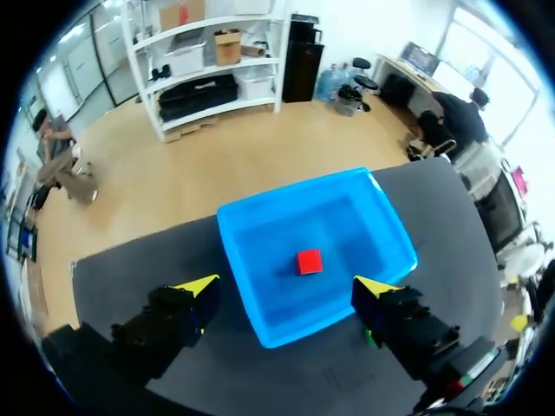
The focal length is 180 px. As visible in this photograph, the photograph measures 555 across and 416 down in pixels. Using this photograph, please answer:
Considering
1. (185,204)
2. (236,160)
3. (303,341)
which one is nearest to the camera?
(303,341)

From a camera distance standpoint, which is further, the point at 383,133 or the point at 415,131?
the point at 415,131

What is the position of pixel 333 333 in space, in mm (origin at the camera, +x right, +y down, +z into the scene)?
(68, 174, 214)

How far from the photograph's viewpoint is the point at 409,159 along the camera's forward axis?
1509 mm

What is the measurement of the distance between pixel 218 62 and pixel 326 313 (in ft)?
4.753

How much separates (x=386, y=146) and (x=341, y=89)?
0.720 metres

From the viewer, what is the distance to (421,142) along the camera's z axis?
141.2 centimetres

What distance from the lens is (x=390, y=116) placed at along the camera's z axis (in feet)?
6.028

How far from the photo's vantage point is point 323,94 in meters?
1.634

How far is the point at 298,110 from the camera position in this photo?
5.170 ft

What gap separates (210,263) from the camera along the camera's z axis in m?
0.244

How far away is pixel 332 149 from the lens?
1.374 meters

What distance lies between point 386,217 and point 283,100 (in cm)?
180.9

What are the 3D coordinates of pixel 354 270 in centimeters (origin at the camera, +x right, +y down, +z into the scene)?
(10.4, 9.0, 25.5)

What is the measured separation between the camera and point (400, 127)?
176.0 centimetres

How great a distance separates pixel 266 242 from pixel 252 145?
1197 millimetres

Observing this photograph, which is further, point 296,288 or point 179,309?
point 296,288
